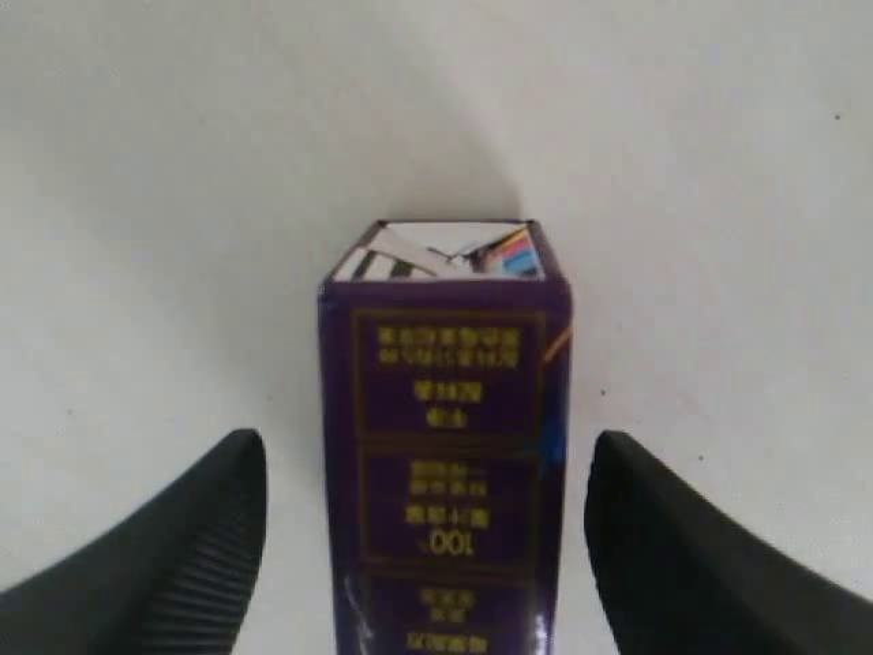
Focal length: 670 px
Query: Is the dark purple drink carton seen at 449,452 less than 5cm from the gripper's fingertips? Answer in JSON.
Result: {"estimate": true}
